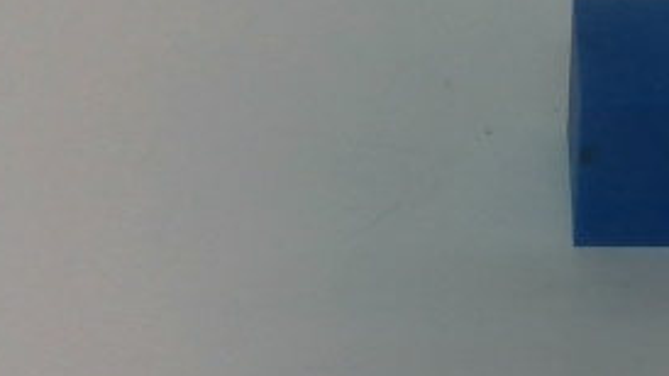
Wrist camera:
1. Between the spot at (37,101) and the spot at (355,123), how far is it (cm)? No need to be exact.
10
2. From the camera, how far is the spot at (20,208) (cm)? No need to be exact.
32
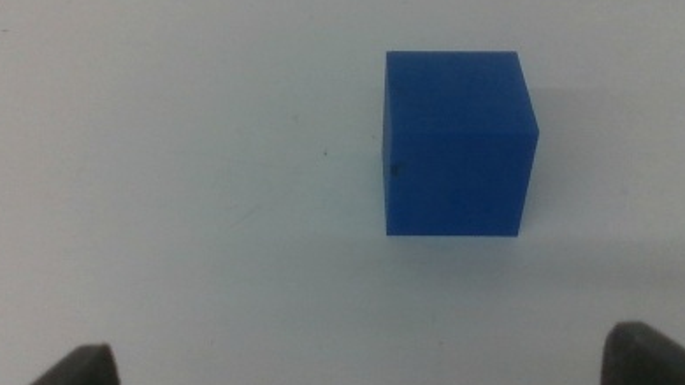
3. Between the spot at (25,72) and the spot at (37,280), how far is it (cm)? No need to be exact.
14
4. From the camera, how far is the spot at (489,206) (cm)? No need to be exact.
28
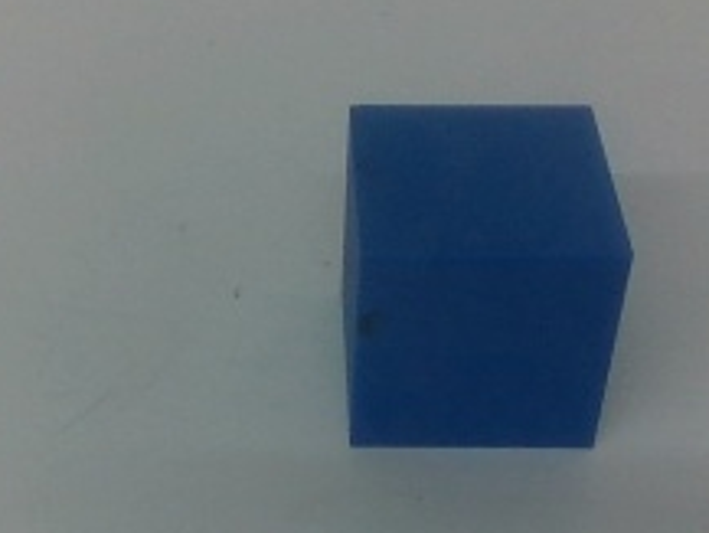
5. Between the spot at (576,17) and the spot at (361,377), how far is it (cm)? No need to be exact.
18
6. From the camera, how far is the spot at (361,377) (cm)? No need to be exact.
28
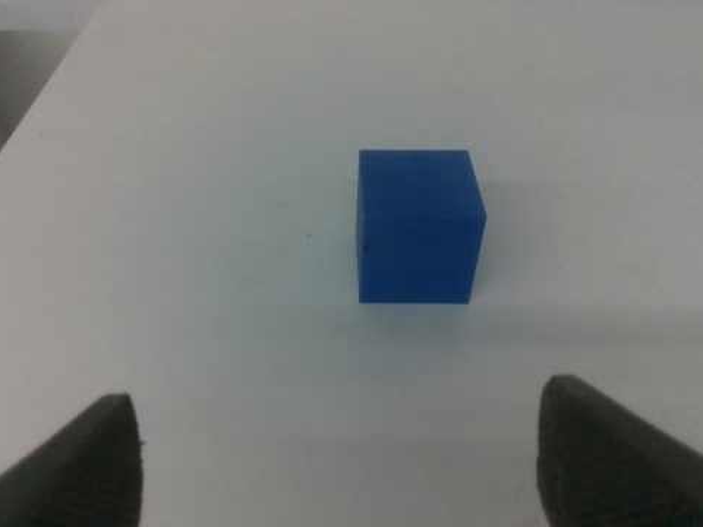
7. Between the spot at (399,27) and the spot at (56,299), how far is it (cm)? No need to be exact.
34
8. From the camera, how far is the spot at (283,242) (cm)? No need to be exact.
32
